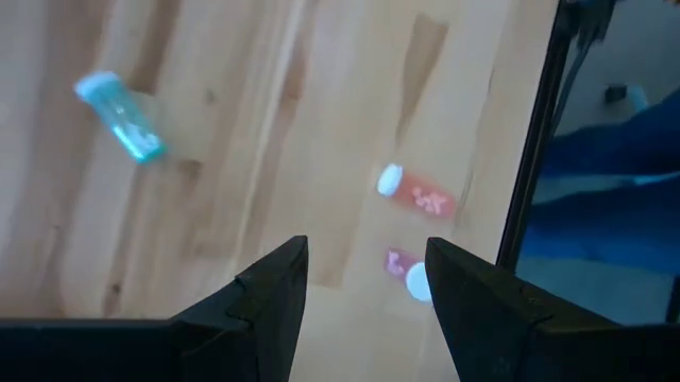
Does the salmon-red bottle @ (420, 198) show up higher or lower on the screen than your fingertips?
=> In the image, the salmon-red bottle @ (420, 198) appears higher than the fingertips.
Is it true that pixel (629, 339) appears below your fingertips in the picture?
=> Yes.
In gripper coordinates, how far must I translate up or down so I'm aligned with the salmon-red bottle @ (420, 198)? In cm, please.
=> It's 5.6 cm down.
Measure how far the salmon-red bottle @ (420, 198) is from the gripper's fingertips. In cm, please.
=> It measures 21.3 cm.
